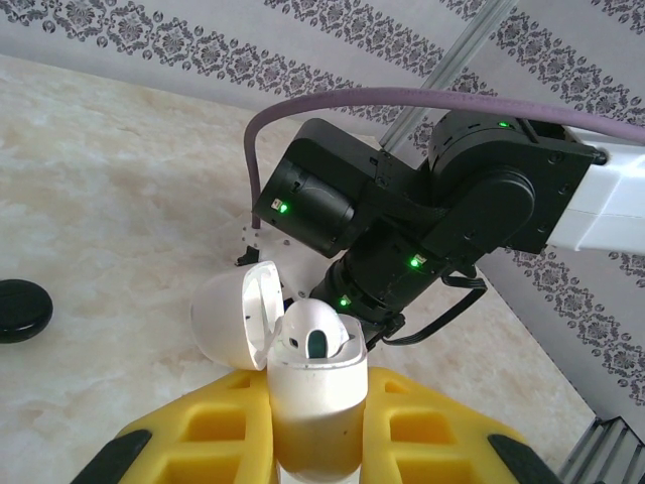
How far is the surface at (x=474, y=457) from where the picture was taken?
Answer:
5.8 centimetres
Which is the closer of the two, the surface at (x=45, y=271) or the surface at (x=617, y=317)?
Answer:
The surface at (x=45, y=271)
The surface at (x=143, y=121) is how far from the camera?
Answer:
52.9 centimetres
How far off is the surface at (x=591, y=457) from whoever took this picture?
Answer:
57.1 centimetres
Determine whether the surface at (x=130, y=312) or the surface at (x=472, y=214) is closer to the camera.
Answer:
The surface at (x=472, y=214)
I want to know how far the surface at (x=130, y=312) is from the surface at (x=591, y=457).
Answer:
65.6 centimetres
